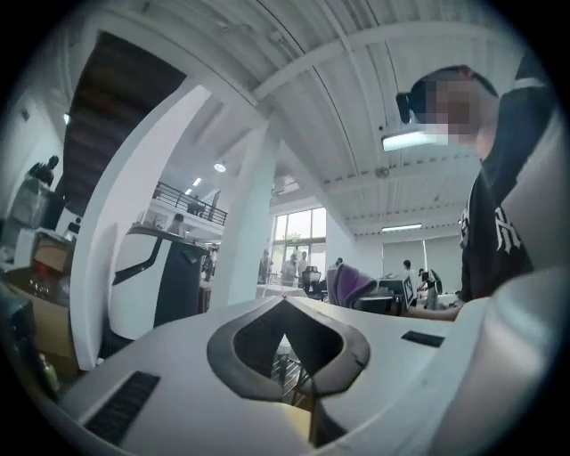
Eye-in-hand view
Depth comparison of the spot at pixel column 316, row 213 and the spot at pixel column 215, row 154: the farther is the spot at pixel column 316, row 213.
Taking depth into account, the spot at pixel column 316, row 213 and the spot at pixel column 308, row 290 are 3.2 m apart.
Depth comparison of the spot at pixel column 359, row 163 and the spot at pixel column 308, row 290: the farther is the spot at pixel column 308, row 290.
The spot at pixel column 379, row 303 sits 0.2 m from the camera.
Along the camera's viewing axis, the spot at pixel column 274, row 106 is 1.2 m out.
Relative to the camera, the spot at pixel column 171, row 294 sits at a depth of 0.7 m.
